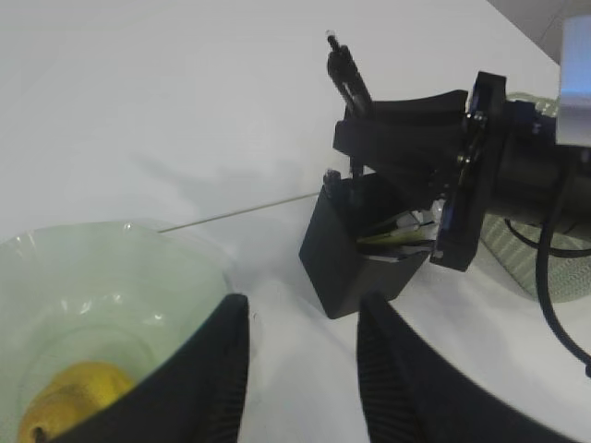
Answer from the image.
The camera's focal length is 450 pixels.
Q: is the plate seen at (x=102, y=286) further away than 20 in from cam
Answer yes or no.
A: no
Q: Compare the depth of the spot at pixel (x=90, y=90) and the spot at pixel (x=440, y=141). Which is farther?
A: spot at pixel (x=90, y=90)
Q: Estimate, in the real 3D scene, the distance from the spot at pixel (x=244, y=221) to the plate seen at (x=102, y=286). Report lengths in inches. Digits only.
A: 5.7
